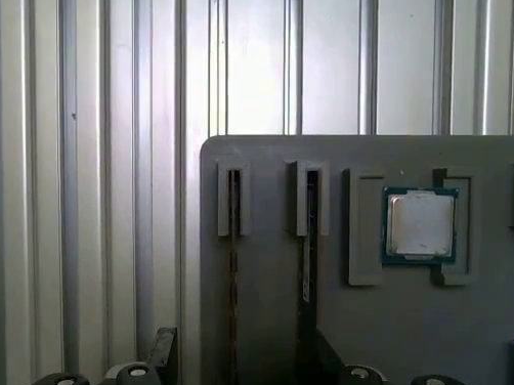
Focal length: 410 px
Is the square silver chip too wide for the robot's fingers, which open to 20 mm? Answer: yes
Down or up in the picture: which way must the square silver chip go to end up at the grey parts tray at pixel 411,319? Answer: down
